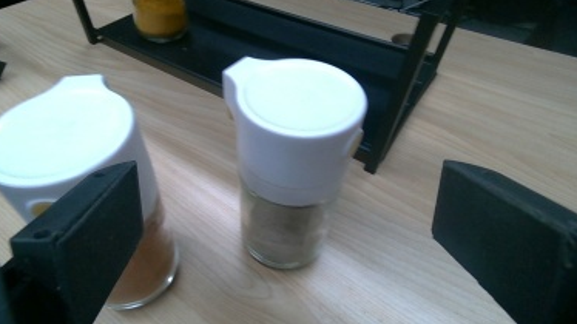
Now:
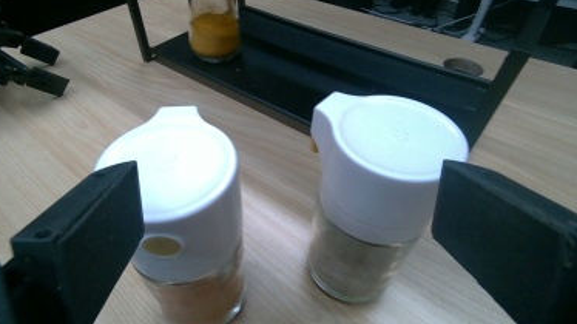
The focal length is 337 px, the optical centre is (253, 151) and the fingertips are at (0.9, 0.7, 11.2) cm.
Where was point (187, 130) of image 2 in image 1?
[88, 97]
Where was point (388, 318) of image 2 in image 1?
[319, 282]
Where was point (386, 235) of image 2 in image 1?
[298, 196]
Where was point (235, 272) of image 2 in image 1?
[155, 241]
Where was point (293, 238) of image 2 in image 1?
[232, 211]
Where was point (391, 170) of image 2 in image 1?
[290, 128]
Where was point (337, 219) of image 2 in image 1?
[254, 186]
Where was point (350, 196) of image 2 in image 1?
[260, 160]
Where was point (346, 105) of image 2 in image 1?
[254, 69]
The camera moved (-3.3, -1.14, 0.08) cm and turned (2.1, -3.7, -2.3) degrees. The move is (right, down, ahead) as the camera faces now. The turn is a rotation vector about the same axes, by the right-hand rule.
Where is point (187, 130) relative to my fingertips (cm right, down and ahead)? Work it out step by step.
In image 1: (88, 97)
Lens distortion: small
With the camera's turn undone = (88, 97) rotated by (-2.1, 3.7, 2.3) degrees = (117, 105)
Parallax in x = 117 - 187 = -70 px
Pixels from centre = 117 - 253 = -136 px
Depth = (focal length * move right - pixels from centre * move ahead) / parallax = (337 * (-3.3) - (-136) * 0.08) / (-70) = (-1112.1 - (-10.88)) / (-70) = -1101.22 / (-70) = 15.7 cm
Right of the camera = (x - centre x) * depth / focal length = (187 - 253) * 15.7 / 337 = -3.1 cm
Down from the camera = (y - centre y) * depth / focal length = (130 - 151) * 15.7 / 337 = -1.0 cm
Offset = (right, down, depth) - fingertips = (-3.1, -1.0, 15.7) - (0.9, 0.7, 11.2) = (-4.0, -1.7, 4.5) cm
Between the fingers? no
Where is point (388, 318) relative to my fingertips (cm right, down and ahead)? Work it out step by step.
In image 1: (319, 282)
Lens distortion: small
With the camera's turn undone = (319, 282) rotated by (-2.1, 3.7, 2.3) degrees = (337, 302)
Parallax in x = 337 - 388 = -51 px
Pixels from centre = 337 - 253 = 84 px
Depth = (focal length * move right - pixels from centre * move ahead) / parallax = (337 * (-3.3) - 84 * 0.08) / (-51) = (-1112.1 - 6.72) / (-51) = -1118.82 / (-51) = 21.9 cm
Right of the camera ~ 8.8 cm
Down from the camera ~ 11.0 cm
Offset = (right, down, depth) - fingertips = (8.8, 11.0, 21.9) - (0.9, 0.7, 11.2) = (7.9, 10.3, 10.7) cm
Between the fingers? no
